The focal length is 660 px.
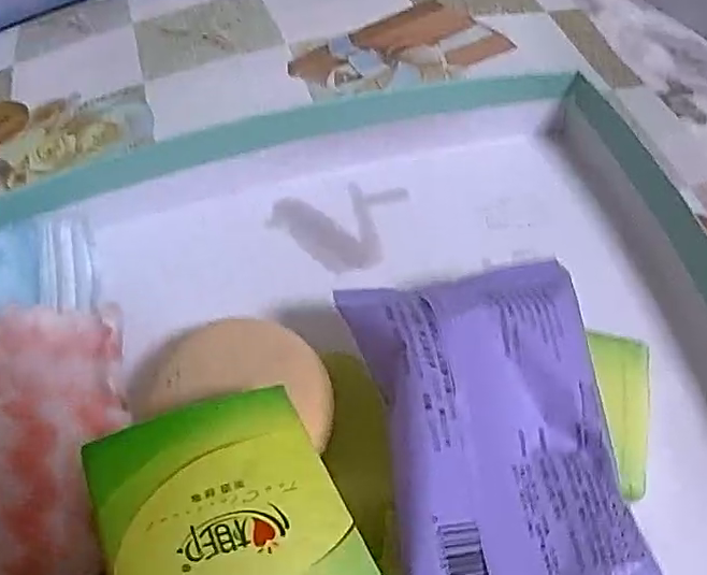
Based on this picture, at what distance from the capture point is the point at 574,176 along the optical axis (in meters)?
0.239

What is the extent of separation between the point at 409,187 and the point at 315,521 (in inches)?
5.85

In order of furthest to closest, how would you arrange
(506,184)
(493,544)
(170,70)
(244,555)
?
(170,70) → (506,184) → (493,544) → (244,555)

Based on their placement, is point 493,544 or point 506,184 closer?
point 493,544

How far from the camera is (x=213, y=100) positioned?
0.886 ft

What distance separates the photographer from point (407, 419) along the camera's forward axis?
13.8 cm

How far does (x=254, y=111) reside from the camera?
26.4cm

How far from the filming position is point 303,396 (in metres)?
0.163

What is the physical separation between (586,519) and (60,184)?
0.190 meters

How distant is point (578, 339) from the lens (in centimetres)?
15.6

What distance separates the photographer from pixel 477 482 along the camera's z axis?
5.26 inches

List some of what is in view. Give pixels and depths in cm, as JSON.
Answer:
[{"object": "round beige puff", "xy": [243, 361], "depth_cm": 17.0}, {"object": "green tissue pack", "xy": [232, 533], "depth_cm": 10.8}, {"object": "purple wipes pack", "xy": [511, 458], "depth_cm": 13.8}]

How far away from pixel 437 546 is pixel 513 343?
51mm

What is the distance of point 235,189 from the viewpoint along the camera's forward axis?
9.21 inches

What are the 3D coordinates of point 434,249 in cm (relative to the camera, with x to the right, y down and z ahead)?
(2.7, -1.3, 21.9)

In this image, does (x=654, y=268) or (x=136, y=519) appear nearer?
(x=136, y=519)

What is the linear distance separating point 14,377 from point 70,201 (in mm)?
85

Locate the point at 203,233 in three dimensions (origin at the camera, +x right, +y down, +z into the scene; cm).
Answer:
(-5.1, -1.9, 22.4)
